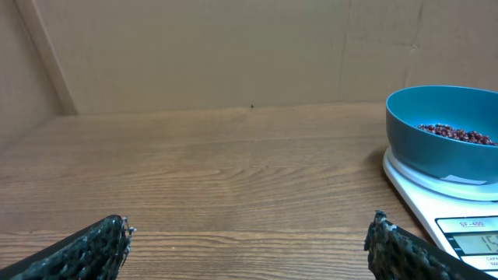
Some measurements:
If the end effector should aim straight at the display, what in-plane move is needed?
right: 223 millimeters; down: 124 millimeters
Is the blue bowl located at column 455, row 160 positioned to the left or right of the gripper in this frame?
right
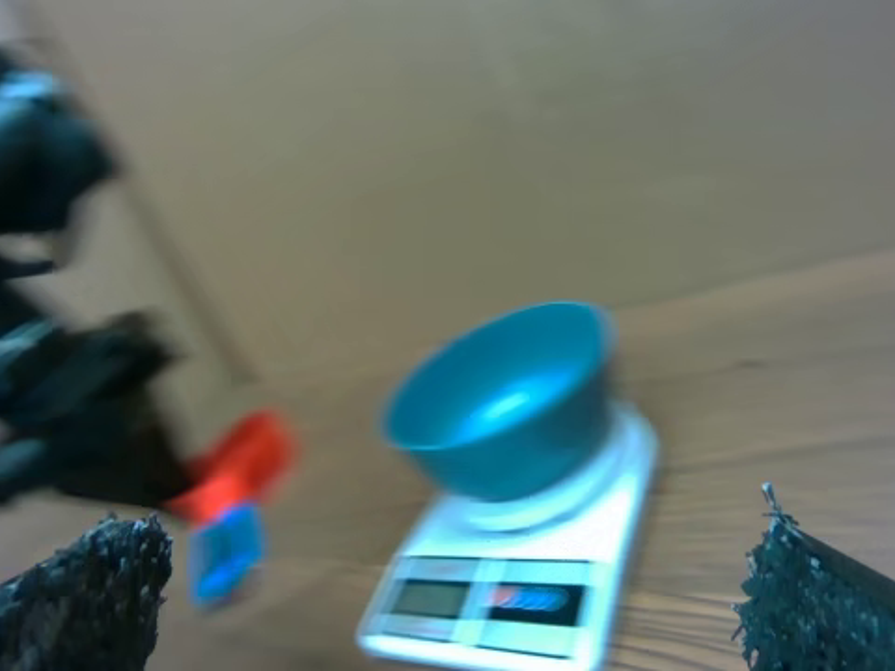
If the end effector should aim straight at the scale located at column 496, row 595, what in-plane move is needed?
right: 17 millimeters; down: 209 millimeters
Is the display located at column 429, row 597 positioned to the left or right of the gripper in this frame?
left
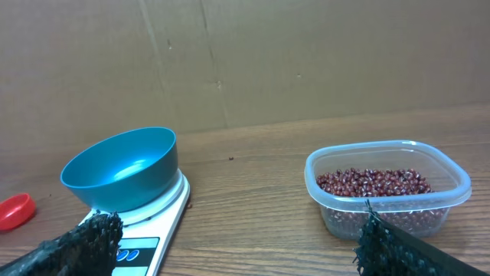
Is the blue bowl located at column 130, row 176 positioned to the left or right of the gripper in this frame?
left
